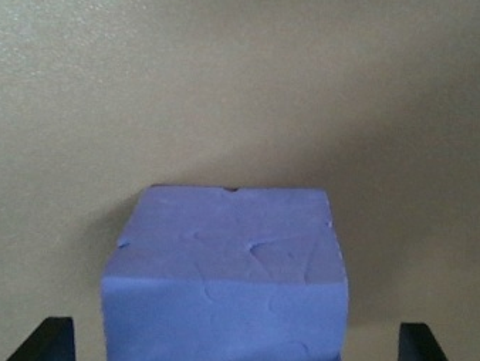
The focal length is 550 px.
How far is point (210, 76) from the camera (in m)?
0.174
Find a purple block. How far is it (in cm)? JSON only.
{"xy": [227, 293], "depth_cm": 13.3}
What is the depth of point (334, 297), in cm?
13.4
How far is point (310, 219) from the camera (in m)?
0.166
